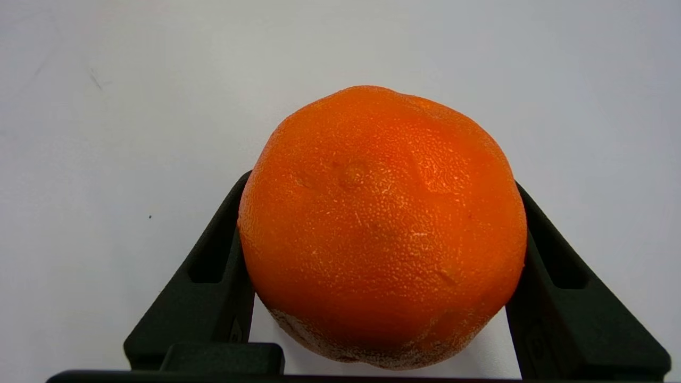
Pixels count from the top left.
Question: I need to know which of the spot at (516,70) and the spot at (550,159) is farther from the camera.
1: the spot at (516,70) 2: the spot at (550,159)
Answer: 1

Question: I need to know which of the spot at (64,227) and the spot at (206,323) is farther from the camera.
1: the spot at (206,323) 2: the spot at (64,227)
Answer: 2

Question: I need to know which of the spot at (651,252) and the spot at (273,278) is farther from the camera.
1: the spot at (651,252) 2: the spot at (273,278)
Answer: 1

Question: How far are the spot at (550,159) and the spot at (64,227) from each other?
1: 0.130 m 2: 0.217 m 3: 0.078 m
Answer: 2

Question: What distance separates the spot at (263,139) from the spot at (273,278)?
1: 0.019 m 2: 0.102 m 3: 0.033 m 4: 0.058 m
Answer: 2

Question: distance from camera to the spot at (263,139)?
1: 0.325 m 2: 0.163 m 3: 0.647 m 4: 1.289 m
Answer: 2

